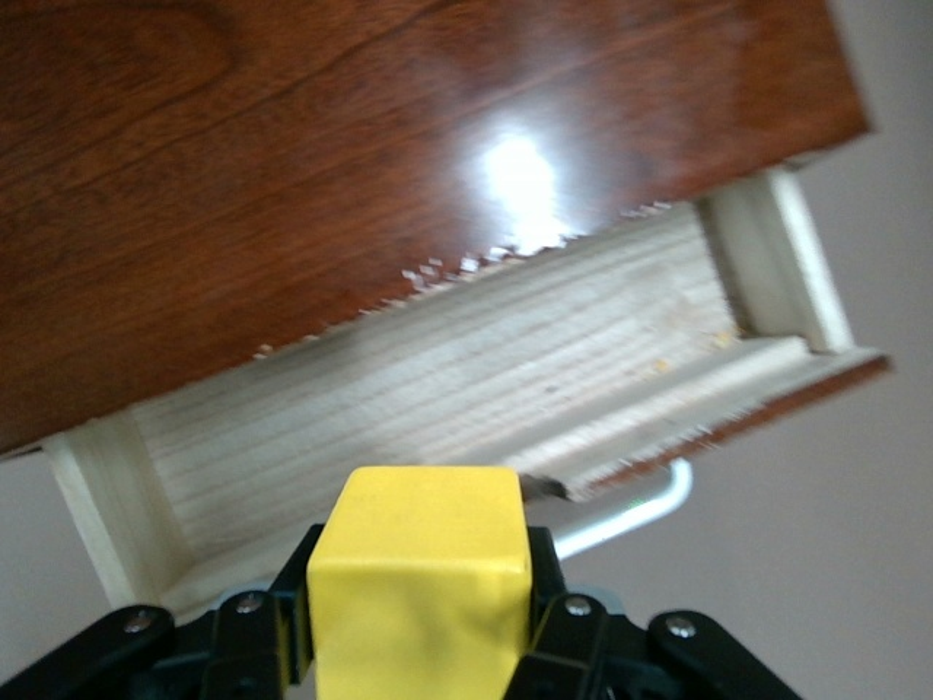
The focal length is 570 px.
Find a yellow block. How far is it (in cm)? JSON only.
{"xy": [419, 568], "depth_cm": 12.6}
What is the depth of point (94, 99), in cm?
17.5
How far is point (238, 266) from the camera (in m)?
0.178
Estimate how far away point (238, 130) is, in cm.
17.8
